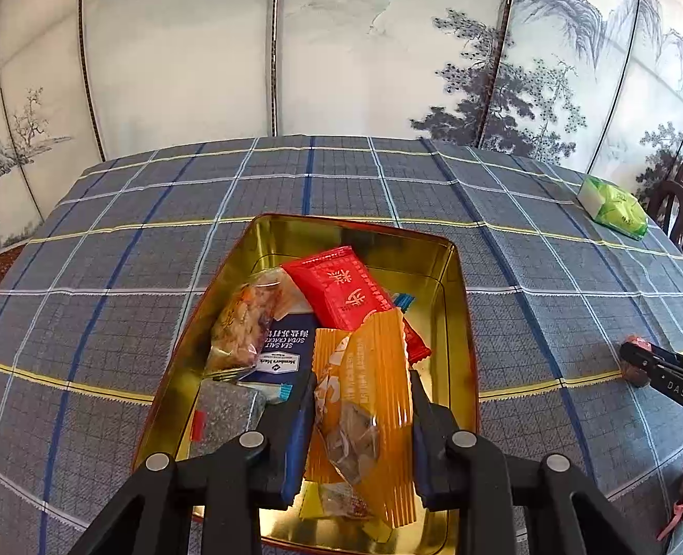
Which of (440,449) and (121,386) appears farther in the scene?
(121,386)

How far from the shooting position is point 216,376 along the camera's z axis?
0.629ft

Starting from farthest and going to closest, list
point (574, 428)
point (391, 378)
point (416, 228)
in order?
1. point (416, 228)
2. point (574, 428)
3. point (391, 378)

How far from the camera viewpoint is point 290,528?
0.142m

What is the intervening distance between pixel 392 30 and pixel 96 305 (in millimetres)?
709

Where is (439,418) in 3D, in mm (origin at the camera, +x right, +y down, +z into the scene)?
(28, 41, 83)

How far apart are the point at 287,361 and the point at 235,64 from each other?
666 mm

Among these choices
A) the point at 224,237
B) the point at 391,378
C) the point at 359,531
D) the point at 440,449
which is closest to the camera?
the point at 440,449

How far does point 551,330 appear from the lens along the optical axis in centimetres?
25.5

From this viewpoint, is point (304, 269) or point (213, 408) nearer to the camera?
point (213, 408)

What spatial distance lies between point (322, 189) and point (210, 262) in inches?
7.12

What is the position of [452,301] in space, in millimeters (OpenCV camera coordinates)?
(86, 18, 236)

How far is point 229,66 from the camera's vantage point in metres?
0.563

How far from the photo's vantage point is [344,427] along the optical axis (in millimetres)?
93

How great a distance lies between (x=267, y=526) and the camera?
14.2 cm

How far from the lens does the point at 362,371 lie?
100mm

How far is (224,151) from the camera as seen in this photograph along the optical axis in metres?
0.504

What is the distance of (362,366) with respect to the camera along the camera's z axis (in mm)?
102

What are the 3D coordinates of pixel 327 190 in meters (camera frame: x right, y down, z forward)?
(-0.019, -0.113, 0.406)

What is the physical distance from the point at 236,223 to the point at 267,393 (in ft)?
0.721

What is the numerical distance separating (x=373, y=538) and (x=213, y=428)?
0.370ft

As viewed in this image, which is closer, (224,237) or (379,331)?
(379,331)

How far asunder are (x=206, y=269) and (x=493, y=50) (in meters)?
0.744
